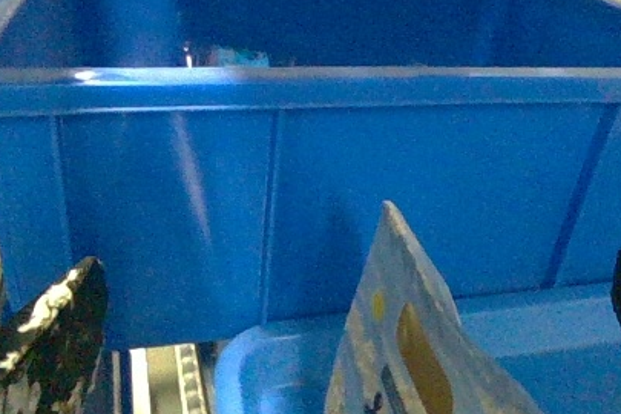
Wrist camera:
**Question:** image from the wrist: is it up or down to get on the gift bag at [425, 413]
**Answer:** In the picture, down.

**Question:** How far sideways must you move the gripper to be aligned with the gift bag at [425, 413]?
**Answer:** Best guess: 2.7 cm right.

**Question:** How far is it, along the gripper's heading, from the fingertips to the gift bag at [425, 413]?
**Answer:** 4.9 cm more.

